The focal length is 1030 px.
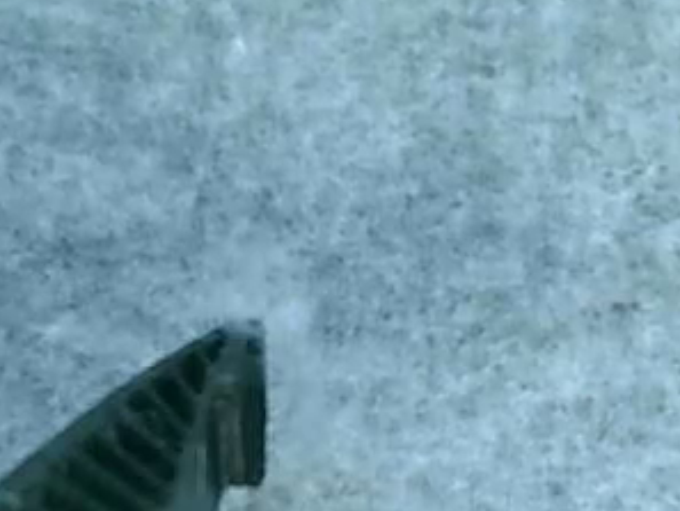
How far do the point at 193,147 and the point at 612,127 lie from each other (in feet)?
0.19

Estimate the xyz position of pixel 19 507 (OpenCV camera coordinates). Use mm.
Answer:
(-28, 22, 93)

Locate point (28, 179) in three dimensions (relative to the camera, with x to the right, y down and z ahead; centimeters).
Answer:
(-4.1, -1.0, 13.7)

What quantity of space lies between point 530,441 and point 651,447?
0.02 m

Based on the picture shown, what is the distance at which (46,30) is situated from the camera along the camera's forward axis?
0.14m

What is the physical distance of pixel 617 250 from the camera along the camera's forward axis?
0.473ft

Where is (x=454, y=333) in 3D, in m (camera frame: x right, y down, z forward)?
(0.016, 0.011, 0.143)

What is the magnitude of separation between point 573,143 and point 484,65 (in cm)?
1.7

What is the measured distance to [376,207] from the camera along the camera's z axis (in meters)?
0.14

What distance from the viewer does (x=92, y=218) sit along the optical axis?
0.453 feet

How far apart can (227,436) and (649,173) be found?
0.07 metres

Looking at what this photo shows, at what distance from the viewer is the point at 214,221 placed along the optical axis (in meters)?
0.14

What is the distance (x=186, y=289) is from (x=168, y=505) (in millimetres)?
46

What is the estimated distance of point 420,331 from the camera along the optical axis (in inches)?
5.61

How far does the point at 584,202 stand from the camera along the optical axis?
143mm

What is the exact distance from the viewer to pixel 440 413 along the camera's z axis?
0.471 feet

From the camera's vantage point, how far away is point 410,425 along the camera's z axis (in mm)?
143

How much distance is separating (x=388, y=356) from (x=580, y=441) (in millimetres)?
29
